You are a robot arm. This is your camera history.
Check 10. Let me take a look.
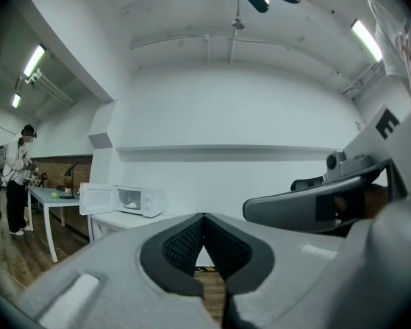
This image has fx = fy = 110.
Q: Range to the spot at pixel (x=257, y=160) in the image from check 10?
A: 1.28 m
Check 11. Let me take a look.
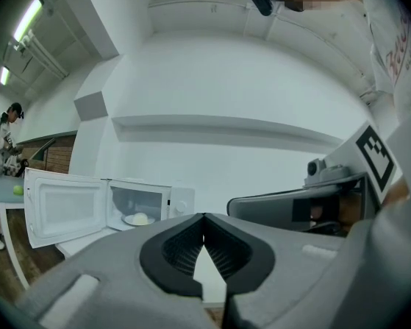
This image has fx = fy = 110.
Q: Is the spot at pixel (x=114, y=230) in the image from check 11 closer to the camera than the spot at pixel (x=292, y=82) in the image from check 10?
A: Yes
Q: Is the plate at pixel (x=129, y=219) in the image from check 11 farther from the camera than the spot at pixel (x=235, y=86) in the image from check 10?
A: No
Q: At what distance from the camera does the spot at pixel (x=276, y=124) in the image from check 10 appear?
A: 1.22 m
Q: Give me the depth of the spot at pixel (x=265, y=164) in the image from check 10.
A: 1.27 m
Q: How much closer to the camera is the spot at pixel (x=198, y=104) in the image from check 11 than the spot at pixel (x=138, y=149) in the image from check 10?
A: 0.56 m
